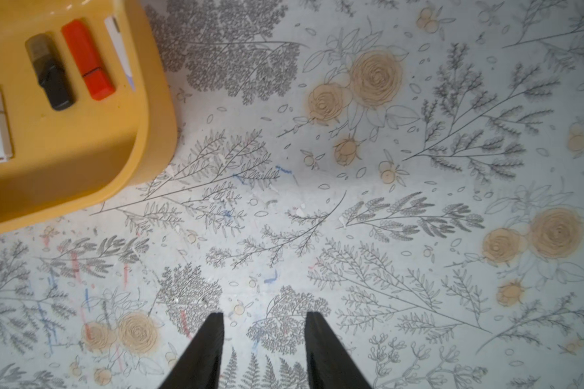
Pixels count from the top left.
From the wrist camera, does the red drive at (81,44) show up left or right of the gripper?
left
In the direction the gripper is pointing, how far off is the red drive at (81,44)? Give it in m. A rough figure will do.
0.14
